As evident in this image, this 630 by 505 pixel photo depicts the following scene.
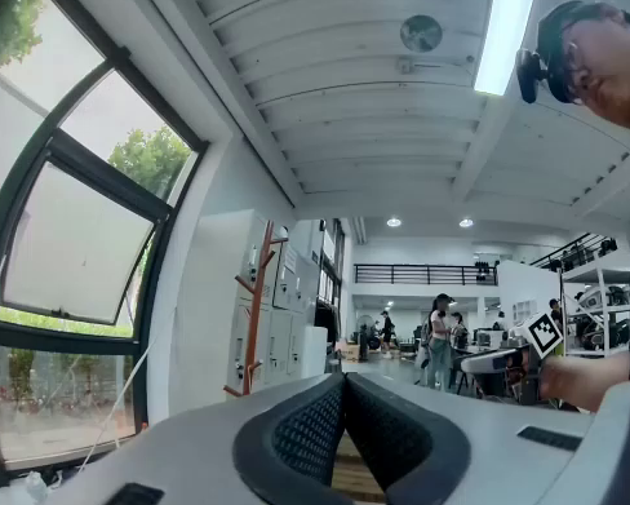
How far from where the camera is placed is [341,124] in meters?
1.676

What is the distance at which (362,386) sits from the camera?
3.14 inches

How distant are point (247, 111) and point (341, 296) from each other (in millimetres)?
3497

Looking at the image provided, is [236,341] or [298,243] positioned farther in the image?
[298,243]

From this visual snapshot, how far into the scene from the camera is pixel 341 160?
210.5 centimetres

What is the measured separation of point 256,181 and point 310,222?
1.471 meters

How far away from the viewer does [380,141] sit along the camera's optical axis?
69.46 inches

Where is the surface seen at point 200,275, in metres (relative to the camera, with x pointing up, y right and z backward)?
(-0.111, -0.620, -0.997)

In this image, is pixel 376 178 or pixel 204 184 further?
pixel 376 178

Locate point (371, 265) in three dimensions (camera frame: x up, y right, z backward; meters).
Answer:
(-0.271, 1.232, -4.153)

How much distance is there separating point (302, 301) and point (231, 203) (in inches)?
38.87

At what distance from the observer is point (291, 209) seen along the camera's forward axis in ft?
8.540

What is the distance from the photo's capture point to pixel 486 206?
197.0cm

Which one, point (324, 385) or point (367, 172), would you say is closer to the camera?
point (324, 385)

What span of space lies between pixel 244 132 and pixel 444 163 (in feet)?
6.613

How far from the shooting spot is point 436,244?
12.712 ft

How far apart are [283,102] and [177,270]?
155.6 centimetres

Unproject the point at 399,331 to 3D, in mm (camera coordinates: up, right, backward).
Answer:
(-1789, 1917, -3925)

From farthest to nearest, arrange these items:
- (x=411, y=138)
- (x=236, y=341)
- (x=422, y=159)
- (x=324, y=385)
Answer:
1. (x=422, y=159)
2. (x=411, y=138)
3. (x=236, y=341)
4. (x=324, y=385)

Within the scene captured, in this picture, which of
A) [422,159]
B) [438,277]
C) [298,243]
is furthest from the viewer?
[438,277]

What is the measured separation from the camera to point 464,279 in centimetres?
346.0

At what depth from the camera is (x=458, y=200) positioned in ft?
6.777

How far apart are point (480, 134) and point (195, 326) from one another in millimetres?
2544
